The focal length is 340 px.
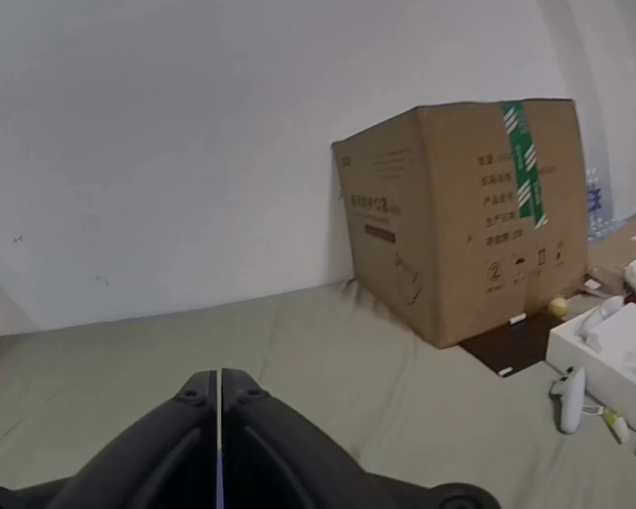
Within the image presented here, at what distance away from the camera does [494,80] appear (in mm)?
1279

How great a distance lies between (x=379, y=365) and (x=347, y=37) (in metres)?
1.10

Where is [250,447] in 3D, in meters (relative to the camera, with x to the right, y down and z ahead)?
(-0.014, 0.049, 0.077)

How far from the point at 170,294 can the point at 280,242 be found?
438 millimetres

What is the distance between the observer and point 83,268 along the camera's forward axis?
3.396 feet

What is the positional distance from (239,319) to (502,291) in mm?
730

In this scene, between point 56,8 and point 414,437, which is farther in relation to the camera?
point 56,8

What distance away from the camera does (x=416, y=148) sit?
0.66 m

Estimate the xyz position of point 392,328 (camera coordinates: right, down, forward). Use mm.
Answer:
(190, 181, 840)

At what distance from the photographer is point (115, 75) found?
0.94 metres

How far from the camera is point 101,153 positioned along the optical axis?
977 millimetres

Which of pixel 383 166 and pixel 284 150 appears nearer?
pixel 383 166

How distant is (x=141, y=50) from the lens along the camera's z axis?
0.94 m

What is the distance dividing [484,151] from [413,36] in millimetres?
816

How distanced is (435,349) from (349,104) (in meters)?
0.87

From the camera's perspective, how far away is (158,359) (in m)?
0.78

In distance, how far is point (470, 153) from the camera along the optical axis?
2.110ft

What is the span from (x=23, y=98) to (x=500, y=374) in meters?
1.67

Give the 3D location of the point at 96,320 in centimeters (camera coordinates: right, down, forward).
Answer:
(-82.3, 26.9, 108.3)

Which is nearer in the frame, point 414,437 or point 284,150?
point 414,437

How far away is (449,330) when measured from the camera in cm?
70.9
